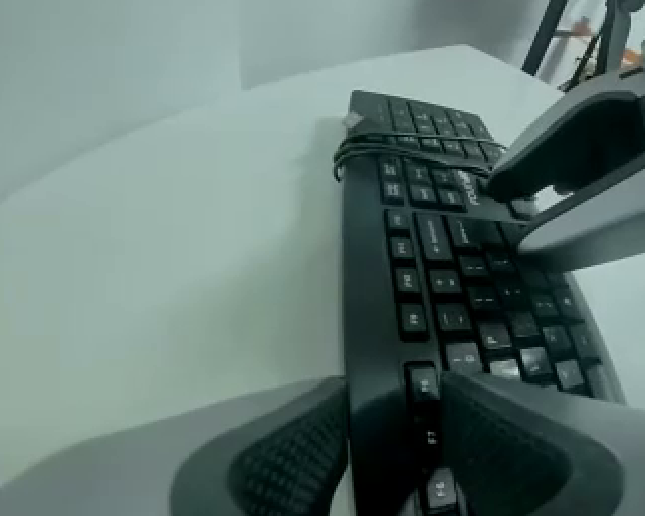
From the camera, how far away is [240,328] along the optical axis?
146 millimetres

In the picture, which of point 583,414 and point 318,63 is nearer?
point 583,414

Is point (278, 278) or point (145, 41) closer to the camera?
point (278, 278)

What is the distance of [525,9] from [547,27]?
606mm

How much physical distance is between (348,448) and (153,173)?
0.212 m

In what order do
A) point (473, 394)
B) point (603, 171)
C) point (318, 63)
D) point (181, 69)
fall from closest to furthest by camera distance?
point (473, 394)
point (603, 171)
point (181, 69)
point (318, 63)

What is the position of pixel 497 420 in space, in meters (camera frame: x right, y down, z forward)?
(0.047, 0.048, 0.072)

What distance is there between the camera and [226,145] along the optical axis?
0.753 feet

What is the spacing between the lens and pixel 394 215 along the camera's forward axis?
0.505 ft

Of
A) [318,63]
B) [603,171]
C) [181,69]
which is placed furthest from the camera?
[318,63]

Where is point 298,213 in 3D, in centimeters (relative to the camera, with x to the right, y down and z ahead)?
(-1.6, -2.8, 19.2)

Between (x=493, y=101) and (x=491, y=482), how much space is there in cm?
40.9

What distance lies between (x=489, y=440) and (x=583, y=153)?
14.9cm

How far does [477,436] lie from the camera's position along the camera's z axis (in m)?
0.083

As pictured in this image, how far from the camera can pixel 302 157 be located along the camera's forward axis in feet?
0.735

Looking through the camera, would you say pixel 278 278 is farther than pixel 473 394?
Yes

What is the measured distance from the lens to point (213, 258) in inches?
6.67

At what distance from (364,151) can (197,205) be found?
113 millimetres

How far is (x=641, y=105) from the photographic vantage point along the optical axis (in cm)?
7.9

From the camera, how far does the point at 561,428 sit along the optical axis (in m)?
0.053

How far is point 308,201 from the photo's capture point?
0.649 feet

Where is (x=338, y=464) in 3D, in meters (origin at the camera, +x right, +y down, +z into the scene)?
(0.003, 0.079, 0.105)

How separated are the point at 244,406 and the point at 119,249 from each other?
13.5cm
